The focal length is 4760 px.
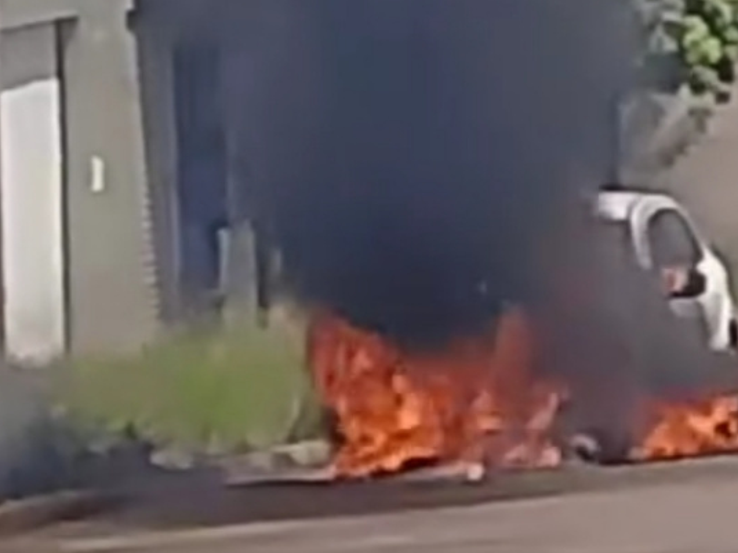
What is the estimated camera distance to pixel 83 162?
37023 millimetres

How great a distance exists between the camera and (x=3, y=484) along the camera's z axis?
78.5 feet

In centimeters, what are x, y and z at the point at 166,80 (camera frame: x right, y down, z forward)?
(-136, -131, 3200)

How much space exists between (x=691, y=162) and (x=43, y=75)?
2037 cm

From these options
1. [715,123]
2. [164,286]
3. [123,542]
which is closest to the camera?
[123,542]

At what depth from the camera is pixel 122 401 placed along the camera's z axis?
85.8 ft

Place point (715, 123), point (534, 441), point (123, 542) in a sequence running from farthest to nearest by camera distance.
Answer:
point (715, 123) > point (534, 441) > point (123, 542)

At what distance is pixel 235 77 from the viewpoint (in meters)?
25.5

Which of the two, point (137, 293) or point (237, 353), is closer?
point (237, 353)

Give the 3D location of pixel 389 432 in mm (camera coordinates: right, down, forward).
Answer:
(109, 826, 25236)

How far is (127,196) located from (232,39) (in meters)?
11.0

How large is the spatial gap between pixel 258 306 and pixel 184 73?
3348 millimetres

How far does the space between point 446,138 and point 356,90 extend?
53 cm

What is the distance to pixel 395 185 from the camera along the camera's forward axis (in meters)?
25.0

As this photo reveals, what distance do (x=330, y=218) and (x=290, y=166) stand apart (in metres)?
0.36

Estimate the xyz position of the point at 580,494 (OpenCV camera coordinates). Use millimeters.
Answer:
(1022, 1056, 23052)

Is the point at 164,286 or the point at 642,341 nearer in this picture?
the point at 642,341

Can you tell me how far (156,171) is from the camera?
115ft

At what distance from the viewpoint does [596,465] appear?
2494 centimetres

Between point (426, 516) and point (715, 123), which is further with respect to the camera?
point (715, 123)

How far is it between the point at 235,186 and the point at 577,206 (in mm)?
2144

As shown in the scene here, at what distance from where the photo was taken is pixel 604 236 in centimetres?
2552

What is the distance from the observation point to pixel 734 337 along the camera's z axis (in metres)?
27.3
